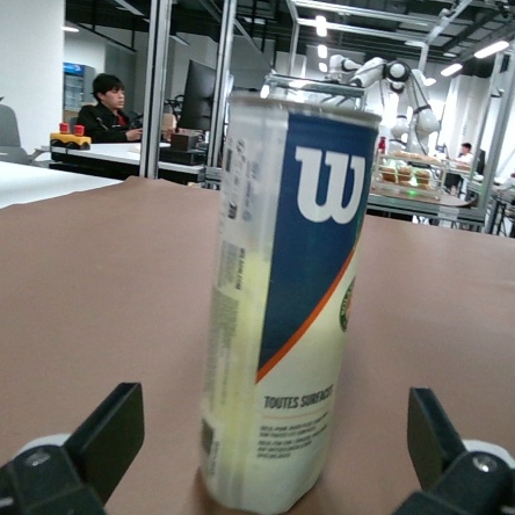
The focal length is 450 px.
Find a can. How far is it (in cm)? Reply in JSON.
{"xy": [296, 158], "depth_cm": 19.2}
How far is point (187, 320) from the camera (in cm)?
45.5
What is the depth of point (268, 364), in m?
0.212
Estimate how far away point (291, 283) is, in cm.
20.4
